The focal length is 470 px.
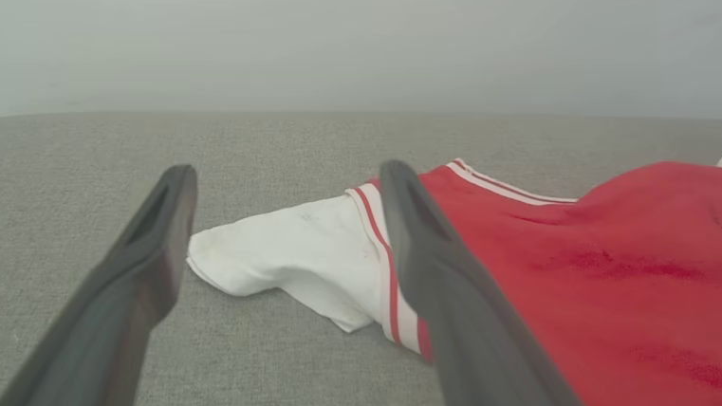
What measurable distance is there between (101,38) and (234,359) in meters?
0.512

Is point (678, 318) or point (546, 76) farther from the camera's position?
point (546, 76)

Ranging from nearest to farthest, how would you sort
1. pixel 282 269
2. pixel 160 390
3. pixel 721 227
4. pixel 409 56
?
1. pixel 160 390
2. pixel 282 269
3. pixel 721 227
4. pixel 409 56

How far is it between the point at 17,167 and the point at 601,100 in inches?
30.09

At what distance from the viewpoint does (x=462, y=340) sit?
0.071 metres

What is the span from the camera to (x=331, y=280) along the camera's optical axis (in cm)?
25.7

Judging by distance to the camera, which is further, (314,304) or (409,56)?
(409,56)

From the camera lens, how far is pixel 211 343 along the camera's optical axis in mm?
243

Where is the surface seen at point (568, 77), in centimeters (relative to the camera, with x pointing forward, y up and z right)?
(70.0, 18.6, 30.5)

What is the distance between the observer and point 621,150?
45.1 cm

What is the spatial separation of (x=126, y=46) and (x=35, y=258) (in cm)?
39.9

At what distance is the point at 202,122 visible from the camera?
1.394ft

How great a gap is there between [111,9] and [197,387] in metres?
0.511

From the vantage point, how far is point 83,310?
6.6cm

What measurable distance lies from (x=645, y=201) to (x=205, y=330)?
289 mm

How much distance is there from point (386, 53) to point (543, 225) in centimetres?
39.2

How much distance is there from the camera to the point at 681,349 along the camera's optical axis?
255 millimetres

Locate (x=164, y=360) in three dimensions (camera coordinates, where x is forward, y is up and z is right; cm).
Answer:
(23.3, -7.9, -9.8)

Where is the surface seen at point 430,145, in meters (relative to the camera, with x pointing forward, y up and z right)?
(0.425, 0.052, 0.062)

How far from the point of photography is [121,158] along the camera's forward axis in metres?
0.360

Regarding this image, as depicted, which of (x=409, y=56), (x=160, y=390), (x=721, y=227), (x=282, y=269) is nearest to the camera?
(x=160, y=390)

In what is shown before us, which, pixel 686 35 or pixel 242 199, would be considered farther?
pixel 686 35

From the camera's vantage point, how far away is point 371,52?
626mm
